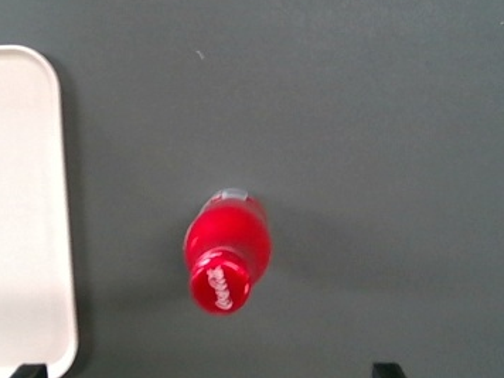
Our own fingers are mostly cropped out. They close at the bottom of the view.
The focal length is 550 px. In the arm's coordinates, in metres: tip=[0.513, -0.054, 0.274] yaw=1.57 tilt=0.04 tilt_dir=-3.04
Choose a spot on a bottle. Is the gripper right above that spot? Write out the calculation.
Bottle: at (227, 245)
Spot straight below the gripper: (219, 285)
Error right in the picture ≈ 0.003 m
Error up in the picture ≈ 0.014 m
Picture right, in the arm's axes = (cos(yaw), sin(yaw)) = (cos(1.57), sin(1.57)) = (0.001, 1.000)
Picture up, in the arm's axes = (-sin(yaw), cos(yaw)) = (-1.000, 0.001)
Move = error right * picture right + error up * picture up = 0.003 * (0.001, 1.000) + 0.014 * (-1.000, 0.001) = (-0.014, 0.003) m
Target = tip + move = (0.513, -0.054) + (-0.014, 0.003) = (0.499, -0.051) m
Distance to move = sqrt((-0.014)^2 + 0.003^2) = 0.014 m
Lined up (within 0.02 m)? 0.014 < 0.02, so yes
